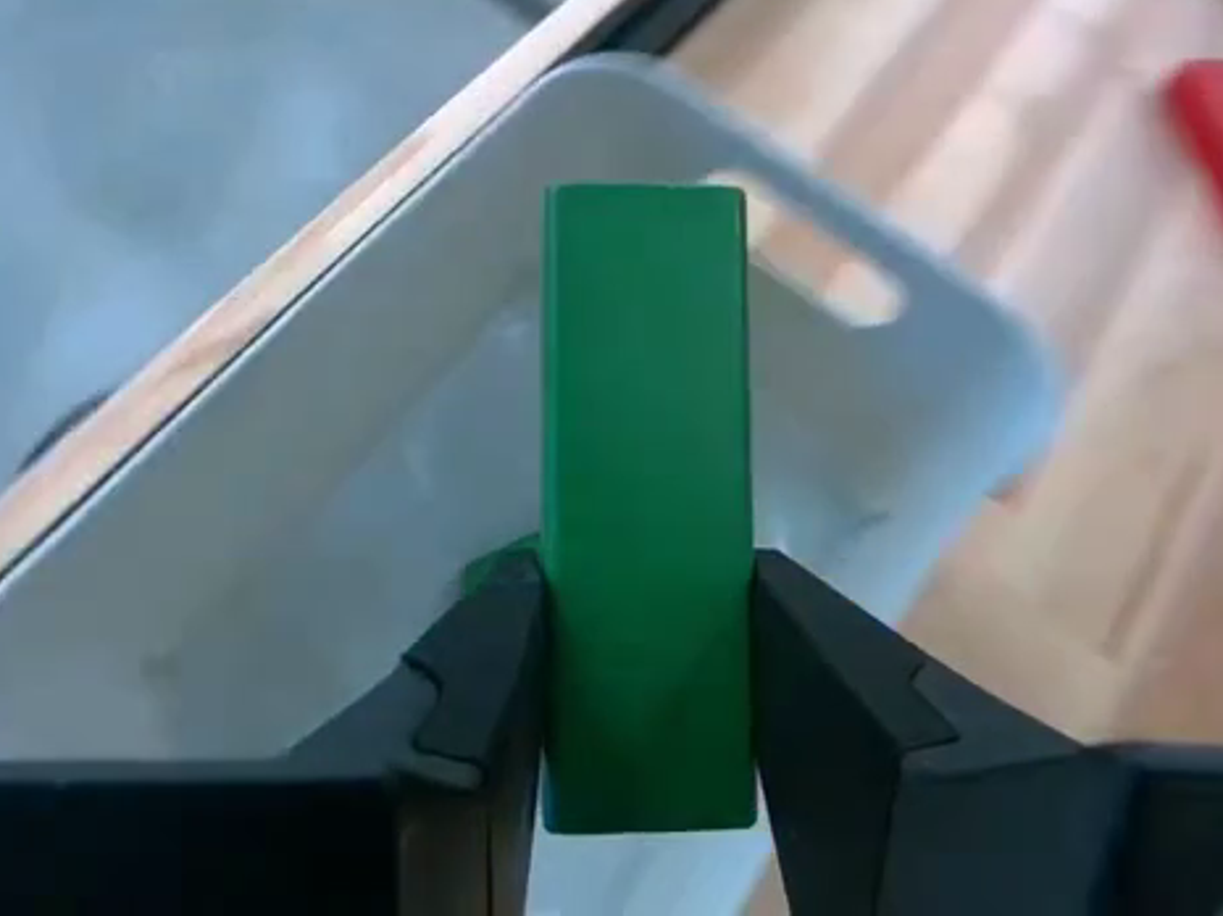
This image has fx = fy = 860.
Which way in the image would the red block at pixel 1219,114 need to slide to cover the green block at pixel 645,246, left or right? Left
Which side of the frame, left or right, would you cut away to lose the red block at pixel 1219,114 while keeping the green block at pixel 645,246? Right
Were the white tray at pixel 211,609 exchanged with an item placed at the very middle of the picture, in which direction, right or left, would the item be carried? Left
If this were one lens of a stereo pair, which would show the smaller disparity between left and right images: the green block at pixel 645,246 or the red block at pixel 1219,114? The red block
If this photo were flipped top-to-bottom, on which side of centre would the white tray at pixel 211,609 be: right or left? Left
